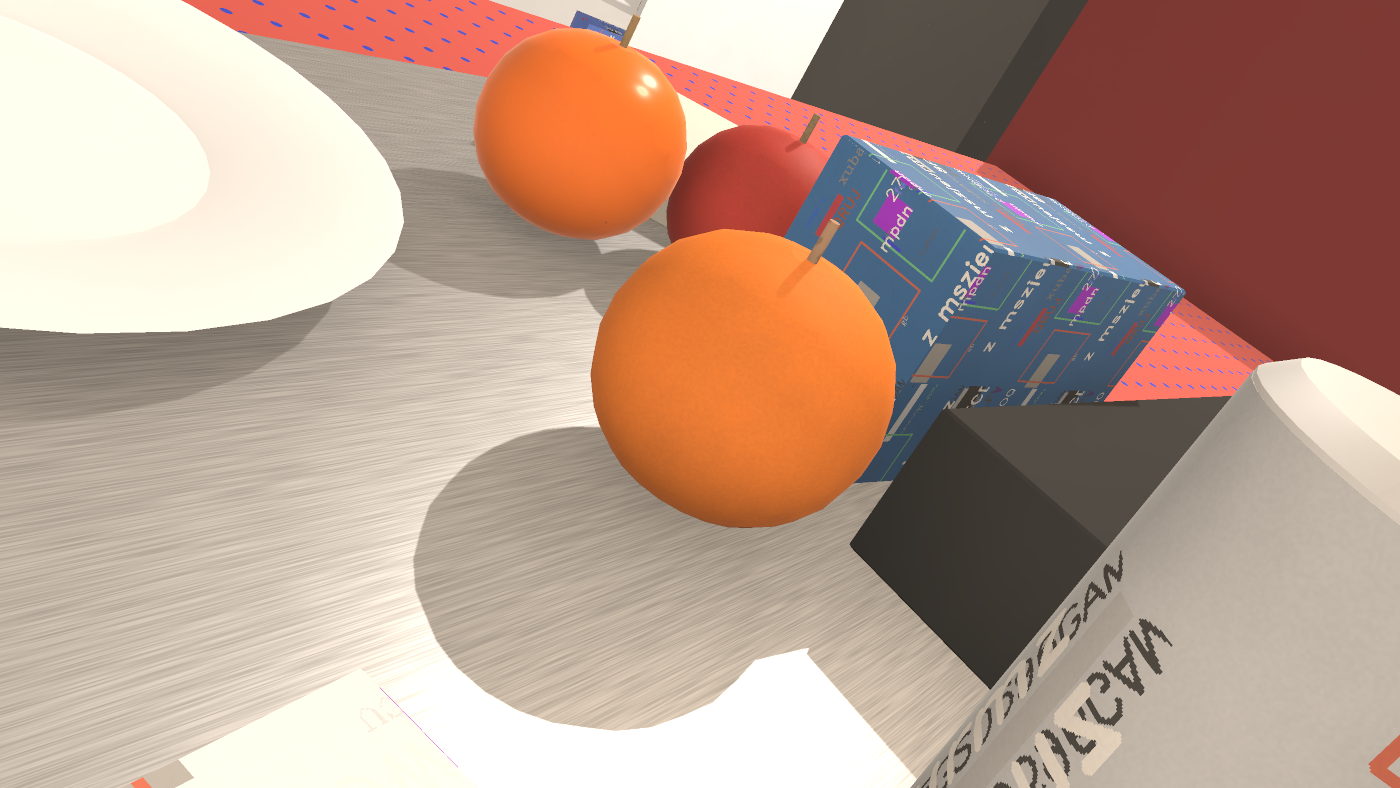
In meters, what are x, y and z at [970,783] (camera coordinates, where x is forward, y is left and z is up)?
(0.175, -0.042, -0.060)

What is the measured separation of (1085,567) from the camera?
249 millimetres

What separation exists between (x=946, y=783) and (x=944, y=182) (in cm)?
19.6

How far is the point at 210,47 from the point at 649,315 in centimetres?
18.4

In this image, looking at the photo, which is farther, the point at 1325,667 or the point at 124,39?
the point at 124,39

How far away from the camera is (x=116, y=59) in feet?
1.02

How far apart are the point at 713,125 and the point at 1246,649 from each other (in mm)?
404

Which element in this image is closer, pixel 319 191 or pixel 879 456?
pixel 319 191

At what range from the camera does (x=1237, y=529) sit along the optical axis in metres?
0.14

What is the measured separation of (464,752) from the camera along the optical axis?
0.18 meters

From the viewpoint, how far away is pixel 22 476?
0.589ft

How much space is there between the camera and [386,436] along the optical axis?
0.23 metres

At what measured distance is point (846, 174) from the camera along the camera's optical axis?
0.32 m

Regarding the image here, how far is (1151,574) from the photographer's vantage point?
156 mm

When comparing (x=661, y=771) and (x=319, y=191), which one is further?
(x=319, y=191)

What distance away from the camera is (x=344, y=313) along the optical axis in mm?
268

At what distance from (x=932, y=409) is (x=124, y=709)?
225 millimetres

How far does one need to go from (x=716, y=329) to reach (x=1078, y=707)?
0.10 meters

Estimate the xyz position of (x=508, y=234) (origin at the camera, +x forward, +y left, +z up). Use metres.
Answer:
(0.354, 0.060, 0.050)

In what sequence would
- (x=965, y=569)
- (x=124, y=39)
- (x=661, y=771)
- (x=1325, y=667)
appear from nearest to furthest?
(x=1325, y=667)
(x=661, y=771)
(x=965, y=569)
(x=124, y=39)

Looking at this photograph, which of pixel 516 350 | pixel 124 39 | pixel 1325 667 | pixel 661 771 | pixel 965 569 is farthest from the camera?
pixel 124 39

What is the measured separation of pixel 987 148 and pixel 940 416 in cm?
278.9

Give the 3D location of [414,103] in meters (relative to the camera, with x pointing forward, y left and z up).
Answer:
(0.413, 0.105, 0.106)
